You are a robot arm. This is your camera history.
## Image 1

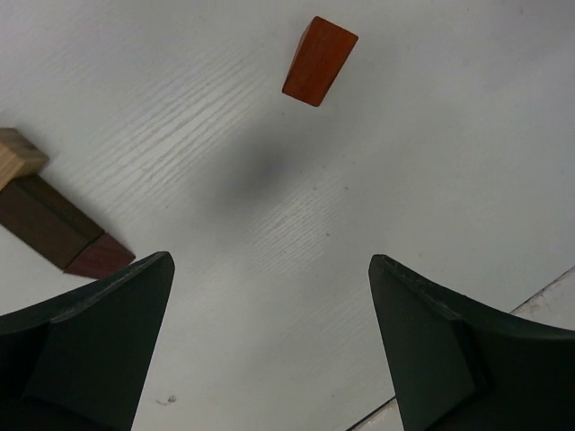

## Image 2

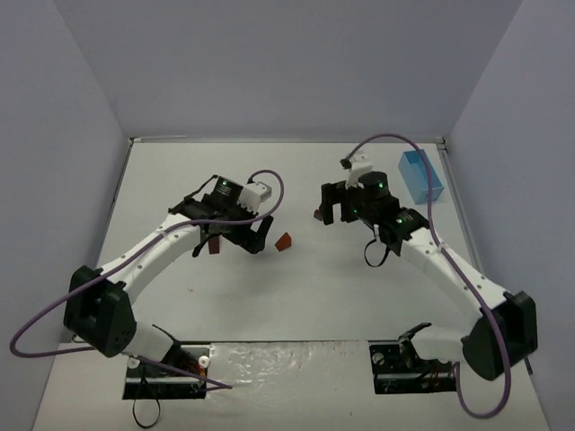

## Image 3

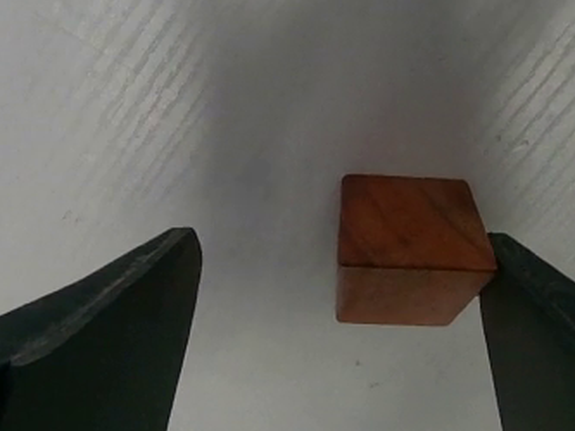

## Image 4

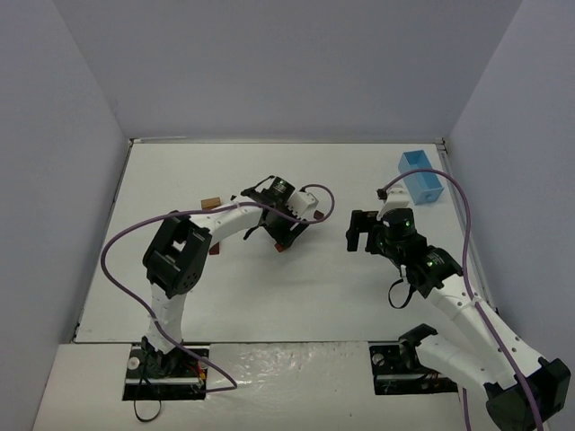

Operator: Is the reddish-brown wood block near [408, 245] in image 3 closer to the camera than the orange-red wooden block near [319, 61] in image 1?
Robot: yes
